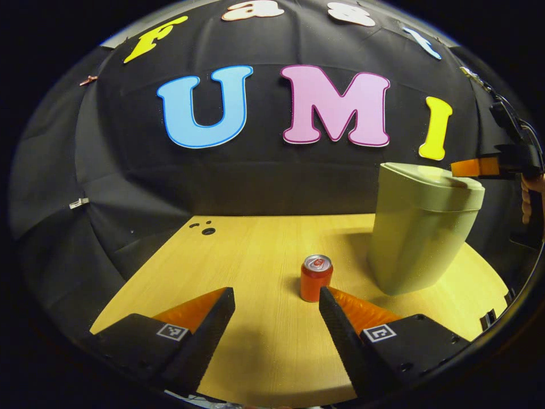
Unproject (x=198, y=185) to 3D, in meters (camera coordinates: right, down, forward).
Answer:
(-0.279, -0.083, 0.642)

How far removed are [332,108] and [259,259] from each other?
21.50 inches

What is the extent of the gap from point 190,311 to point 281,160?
1.780 feet

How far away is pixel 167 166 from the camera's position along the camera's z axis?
0.595 meters

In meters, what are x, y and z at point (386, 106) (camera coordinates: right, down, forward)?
(0.361, -0.359, 0.414)

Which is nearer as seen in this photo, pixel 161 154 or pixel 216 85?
pixel 216 85

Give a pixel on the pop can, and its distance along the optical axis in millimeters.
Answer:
[316, 277], 288 millimeters

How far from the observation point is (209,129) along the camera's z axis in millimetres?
518

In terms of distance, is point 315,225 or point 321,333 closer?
point 321,333

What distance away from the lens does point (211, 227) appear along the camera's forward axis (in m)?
0.670

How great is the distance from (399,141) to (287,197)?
0.464 metres

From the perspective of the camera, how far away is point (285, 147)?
545 mm

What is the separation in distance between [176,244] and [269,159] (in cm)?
46.0

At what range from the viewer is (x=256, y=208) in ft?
2.253

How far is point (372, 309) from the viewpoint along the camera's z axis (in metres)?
0.092

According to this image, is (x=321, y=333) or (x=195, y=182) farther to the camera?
(x=195, y=182)

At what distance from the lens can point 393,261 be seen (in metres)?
0.279

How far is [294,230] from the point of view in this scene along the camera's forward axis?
0.618 m
